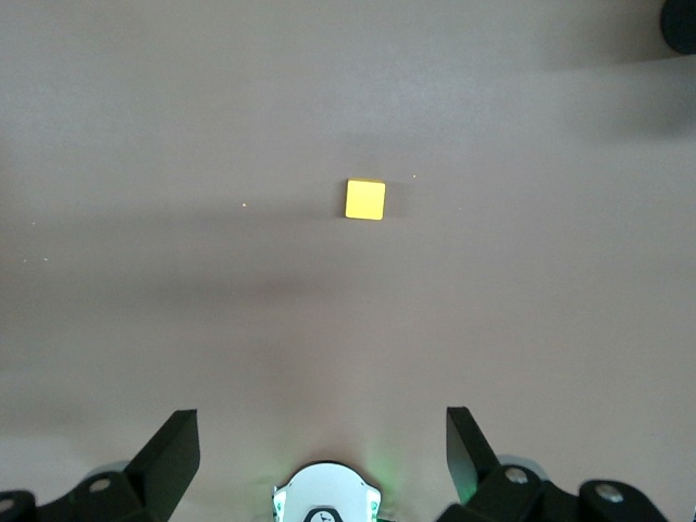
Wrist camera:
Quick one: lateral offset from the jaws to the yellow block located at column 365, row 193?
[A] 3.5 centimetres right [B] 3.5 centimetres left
[A]
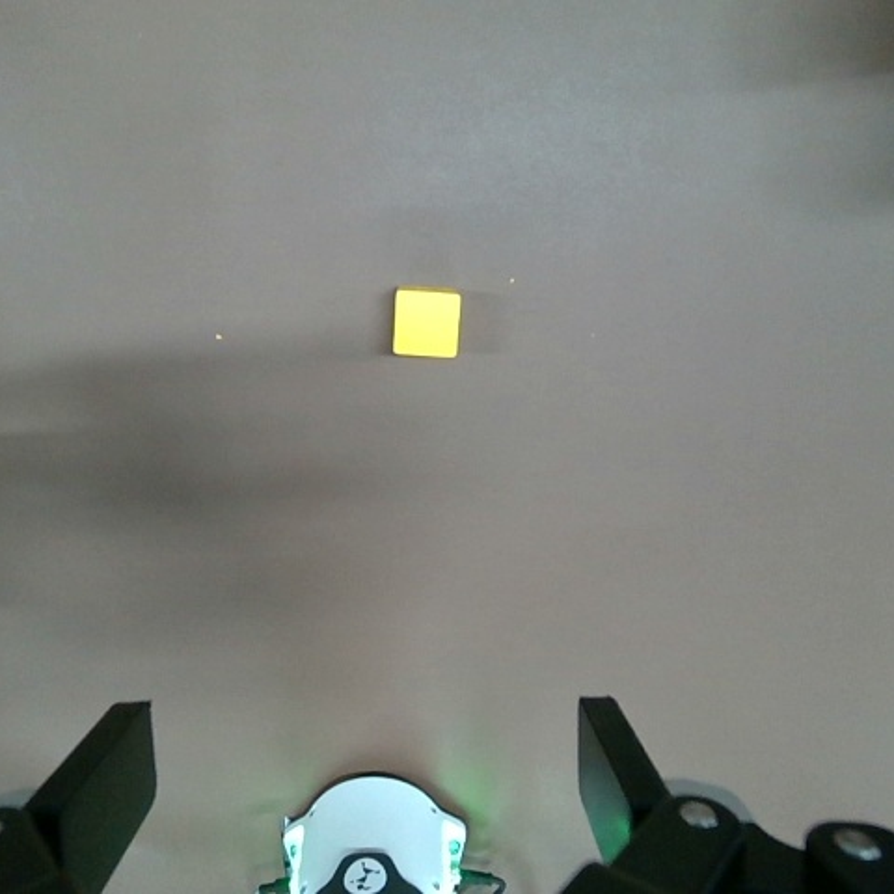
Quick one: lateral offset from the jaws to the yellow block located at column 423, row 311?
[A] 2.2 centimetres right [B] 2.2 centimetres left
[A]
